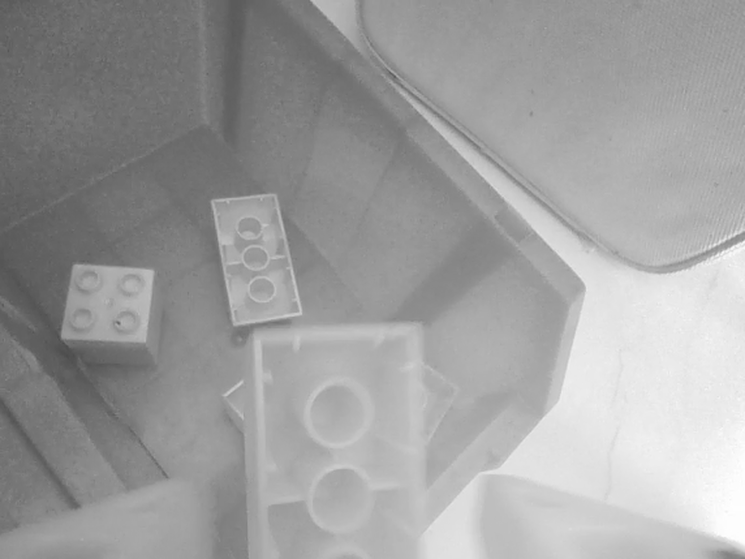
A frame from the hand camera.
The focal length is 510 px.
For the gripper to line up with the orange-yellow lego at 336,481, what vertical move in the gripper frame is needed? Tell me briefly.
It's 10 mm up.
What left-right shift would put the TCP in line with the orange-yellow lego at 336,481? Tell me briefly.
Close to 1 mm to the left.
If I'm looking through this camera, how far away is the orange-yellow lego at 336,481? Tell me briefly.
Roughly 85 mm.
